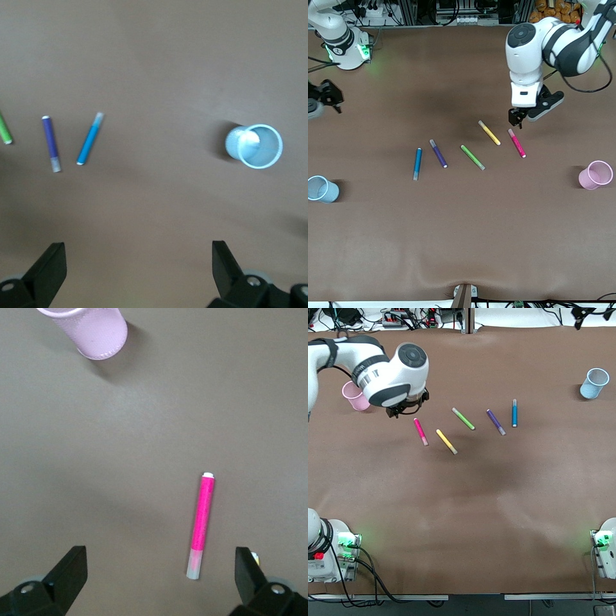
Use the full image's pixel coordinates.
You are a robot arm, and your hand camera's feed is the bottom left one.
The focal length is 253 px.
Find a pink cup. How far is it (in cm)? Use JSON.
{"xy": [90, 331], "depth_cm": 30.4}
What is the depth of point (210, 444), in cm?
33.4
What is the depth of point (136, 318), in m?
0.37
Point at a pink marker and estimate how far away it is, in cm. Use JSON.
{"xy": [201, 523], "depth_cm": 31.5}
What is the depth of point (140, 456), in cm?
34.6
